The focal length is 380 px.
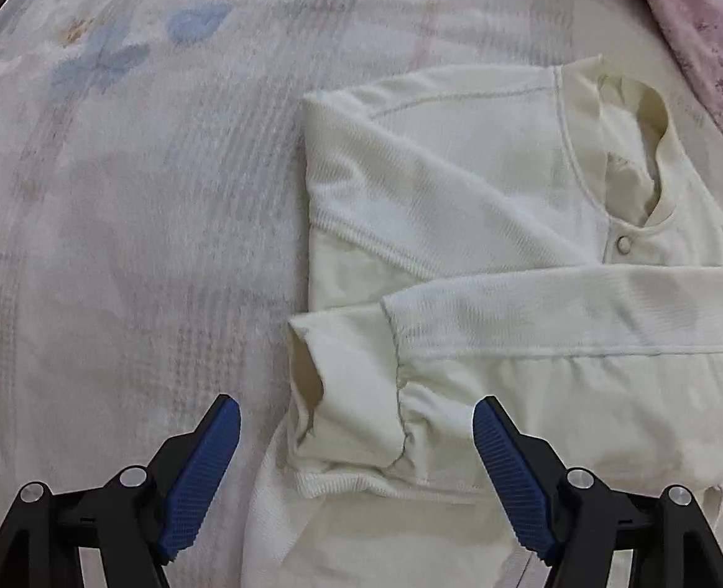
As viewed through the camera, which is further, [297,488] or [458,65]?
[458,65]

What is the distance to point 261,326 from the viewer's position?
0.244 metres

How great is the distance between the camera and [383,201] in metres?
0.248

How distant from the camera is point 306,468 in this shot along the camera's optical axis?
0.737 ft

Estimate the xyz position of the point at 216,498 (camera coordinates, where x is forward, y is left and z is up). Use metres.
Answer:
(0.238, 0.106, -0.148)

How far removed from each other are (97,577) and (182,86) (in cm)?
44.7

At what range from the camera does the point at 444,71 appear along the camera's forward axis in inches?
10.55

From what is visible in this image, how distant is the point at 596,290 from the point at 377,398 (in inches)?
7.34

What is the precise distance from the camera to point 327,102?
25.0cm

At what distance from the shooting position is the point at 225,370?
9.42 inches

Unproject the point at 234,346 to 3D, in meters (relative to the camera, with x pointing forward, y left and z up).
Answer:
(0.241, 0.084, -0.034)

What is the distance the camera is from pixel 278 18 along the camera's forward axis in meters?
0.268

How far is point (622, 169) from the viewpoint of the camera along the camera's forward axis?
0.256 m

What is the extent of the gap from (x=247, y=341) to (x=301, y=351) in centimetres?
4.2

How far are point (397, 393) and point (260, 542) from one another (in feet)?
0.483

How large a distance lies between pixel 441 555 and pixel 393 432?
0.115 m

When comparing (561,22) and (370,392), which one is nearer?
(370,392)

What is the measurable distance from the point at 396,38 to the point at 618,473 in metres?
0.415

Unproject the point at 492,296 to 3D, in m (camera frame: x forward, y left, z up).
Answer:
(0.251, -0.089, -0.001)

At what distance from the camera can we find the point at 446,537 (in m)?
0.242
